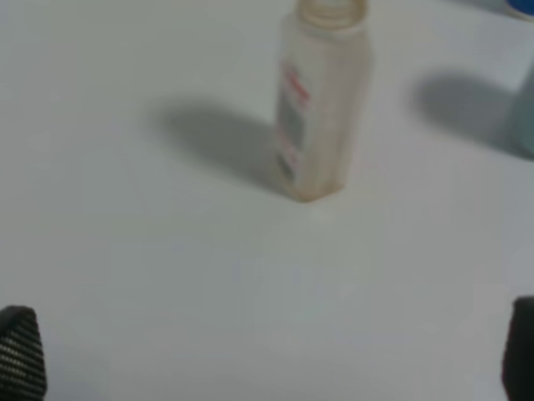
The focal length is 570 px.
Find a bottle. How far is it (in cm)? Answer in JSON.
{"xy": [321, 89], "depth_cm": 30.9}
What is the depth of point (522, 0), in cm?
49.6
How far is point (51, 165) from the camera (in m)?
0.415
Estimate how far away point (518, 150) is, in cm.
41.5
